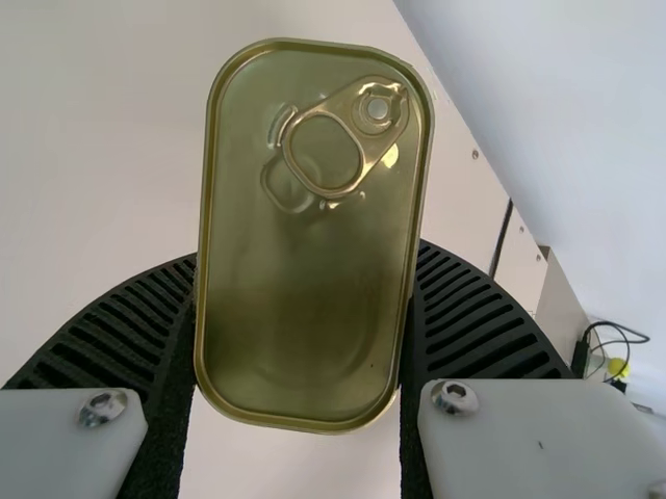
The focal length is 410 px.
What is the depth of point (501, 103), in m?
0.60
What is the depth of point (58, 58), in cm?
23.5
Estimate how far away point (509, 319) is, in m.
0.09
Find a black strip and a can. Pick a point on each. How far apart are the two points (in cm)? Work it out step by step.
Black strip: pixel (510, 207), depth ≈ 75.8 cm
Can: pixel (319, 127), depth ≈ 9.5 cm
Difference across the image ≈ 33.8 cm
Depth difference = 75.8 - 9.5 = 66.3 cm
Total distance = √(difference across the image² + depth difference²) = √(33.8² + 66.3²) = 74.4 cm
